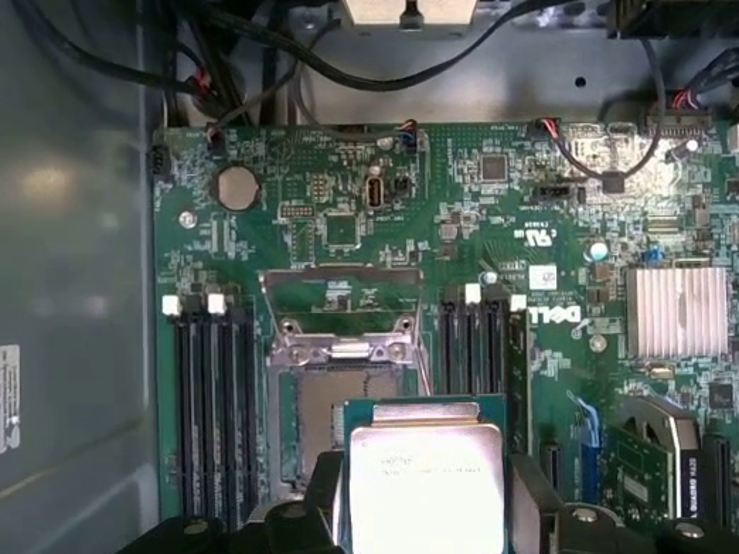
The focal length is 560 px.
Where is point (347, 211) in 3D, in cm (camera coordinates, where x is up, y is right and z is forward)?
(3.1, -1.0, 27.1)

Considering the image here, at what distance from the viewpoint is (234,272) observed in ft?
0.89

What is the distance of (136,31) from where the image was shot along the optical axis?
26.4 cm

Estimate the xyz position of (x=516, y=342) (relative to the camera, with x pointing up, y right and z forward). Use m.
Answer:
(-0.030, 0.067, 0.250)

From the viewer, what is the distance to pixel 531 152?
0.892 feet

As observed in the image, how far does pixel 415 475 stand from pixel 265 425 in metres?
0.15

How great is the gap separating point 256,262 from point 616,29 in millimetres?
185

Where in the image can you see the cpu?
[426,495]

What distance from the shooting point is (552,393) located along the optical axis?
0.27 meters

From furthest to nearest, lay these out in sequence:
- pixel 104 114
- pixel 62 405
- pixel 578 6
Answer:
pixel 578 6 > pixel 104 114 > pixel 62 405

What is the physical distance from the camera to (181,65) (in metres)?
0.29

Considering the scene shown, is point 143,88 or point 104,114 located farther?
point 143,88

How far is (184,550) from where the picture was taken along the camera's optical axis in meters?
0.09

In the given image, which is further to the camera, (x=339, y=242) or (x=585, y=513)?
(x=339, y=242)

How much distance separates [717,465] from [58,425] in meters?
0.28

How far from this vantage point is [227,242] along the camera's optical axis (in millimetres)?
271

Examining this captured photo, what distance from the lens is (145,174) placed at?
267 mm

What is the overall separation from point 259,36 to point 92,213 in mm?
96
